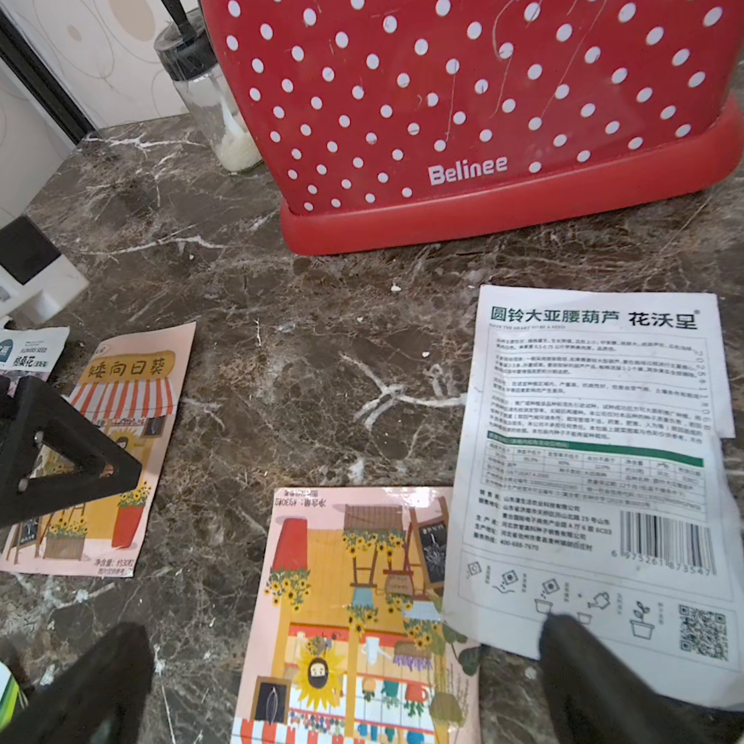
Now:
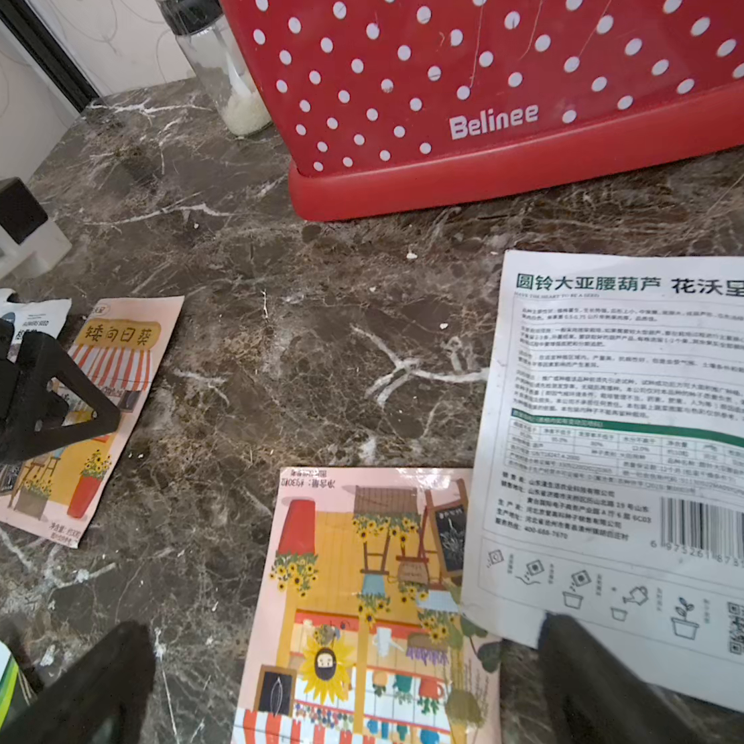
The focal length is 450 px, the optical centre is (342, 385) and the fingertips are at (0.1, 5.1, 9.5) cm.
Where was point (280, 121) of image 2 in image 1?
[273, 167]
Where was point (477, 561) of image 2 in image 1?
[457, 572]
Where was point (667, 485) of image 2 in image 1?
[626, 500]
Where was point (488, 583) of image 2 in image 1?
[467, 593]
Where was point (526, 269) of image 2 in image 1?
[500, 302]
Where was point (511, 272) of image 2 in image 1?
[486, 305]
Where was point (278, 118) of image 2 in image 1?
[271, 164]
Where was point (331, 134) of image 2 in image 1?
[320, 178]
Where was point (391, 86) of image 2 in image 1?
[375, 139]
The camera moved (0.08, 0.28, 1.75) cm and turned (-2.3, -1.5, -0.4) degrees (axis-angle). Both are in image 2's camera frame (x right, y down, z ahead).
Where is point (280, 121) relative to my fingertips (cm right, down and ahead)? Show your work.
In image 1: (273, 167)
Lens distortion: small, but non-square pixels can throw off triangulation
Depth ~ 25.9 cm
Right of the camera ~ -3.6 cm
Down from the camera ~ -14.2 cm
Offset = (right, down, depth) - fingertips = (-3.6, -14.2, 25.9) - (0.1, 5.1, 9.5) = (-3.7, -19.3, 16.4) cm
Would closing now pinch that exact spot? no
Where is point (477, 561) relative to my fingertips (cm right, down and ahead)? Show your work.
In image 1: (457, 572)
Lens distortion: small, but non-square pixels can throw off triangulation
Depth ~ 18.0 cm
Right of the camera ~ 5.4 cm
Down from the camera ~ 6.6 cm
Offset = (right, down, depth) - fingertips = (5.4, 6.6, 18.0) - (0.1, 5.1, 9.5) = (5.3, 1.5, 8.5) cm
Would closing now pinch that exact spot? no
